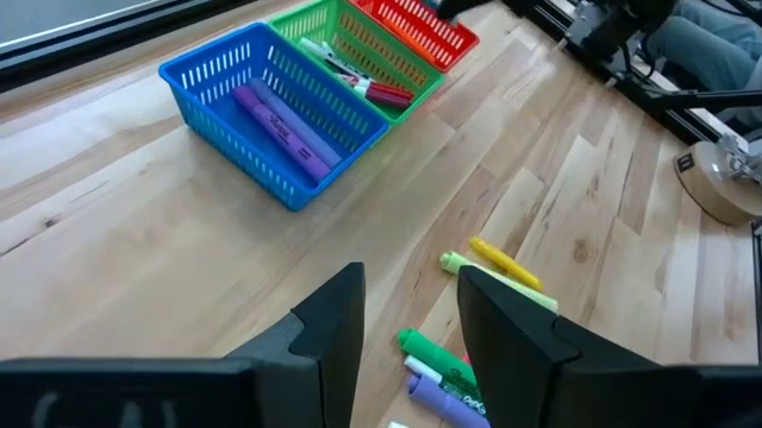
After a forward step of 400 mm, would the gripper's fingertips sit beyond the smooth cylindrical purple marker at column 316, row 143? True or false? true
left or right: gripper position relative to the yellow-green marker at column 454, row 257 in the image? left
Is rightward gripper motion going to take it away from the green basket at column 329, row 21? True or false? true
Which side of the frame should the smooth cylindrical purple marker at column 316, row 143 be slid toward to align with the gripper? right
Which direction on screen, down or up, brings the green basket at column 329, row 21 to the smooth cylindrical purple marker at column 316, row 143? down
